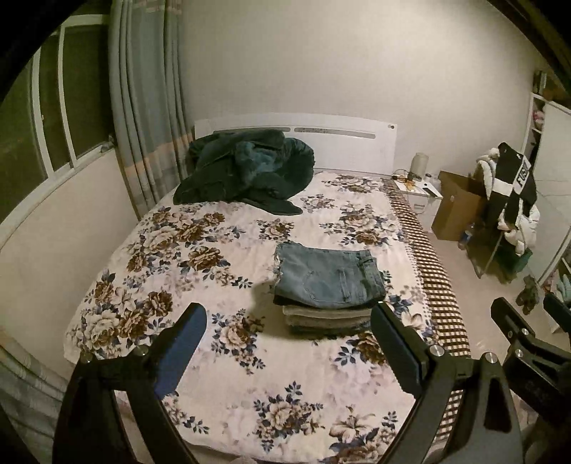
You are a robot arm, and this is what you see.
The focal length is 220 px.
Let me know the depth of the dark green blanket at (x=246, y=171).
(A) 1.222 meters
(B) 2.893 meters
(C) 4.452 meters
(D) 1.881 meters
(A)

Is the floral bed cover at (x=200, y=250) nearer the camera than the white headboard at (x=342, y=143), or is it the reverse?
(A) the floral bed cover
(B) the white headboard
(A)

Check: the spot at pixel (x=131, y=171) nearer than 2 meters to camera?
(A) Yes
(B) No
(A)

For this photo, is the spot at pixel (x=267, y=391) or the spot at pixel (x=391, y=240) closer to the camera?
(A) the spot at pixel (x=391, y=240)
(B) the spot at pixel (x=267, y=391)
(B)

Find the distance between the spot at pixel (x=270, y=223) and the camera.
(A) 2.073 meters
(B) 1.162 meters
(B)

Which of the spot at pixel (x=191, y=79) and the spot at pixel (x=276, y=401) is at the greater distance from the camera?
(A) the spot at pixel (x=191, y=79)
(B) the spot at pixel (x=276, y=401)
(A)

